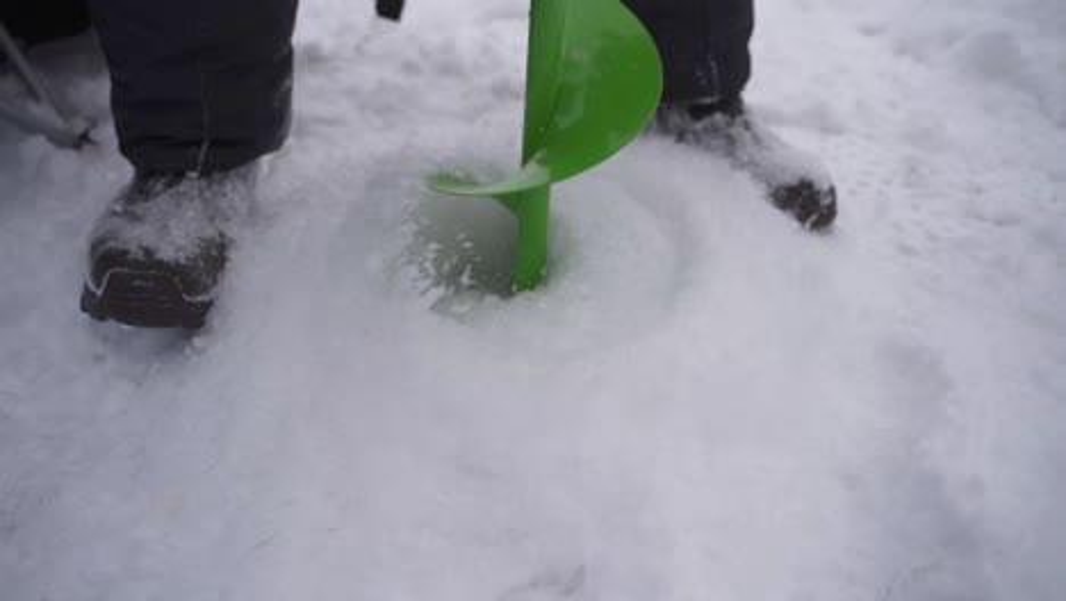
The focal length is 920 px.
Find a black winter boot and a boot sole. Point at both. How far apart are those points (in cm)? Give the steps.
Black winter boot: at (757, 158), depth ≈ 91.0 cm
Boot sole: at (144, 301), depth ≈ 76.7 cm
Offset across the image ≈ 56.3 cm
Depth offset = 91.0 - 76.7 = 14.3 cm
Total distance = sqrt(offset across the image^2 + depth offset^2) = sqrt(56.3^2 + 14.3^2) = 58.1 cm
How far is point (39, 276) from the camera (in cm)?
84.2
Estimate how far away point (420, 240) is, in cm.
83.3
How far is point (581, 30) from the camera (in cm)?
72.2
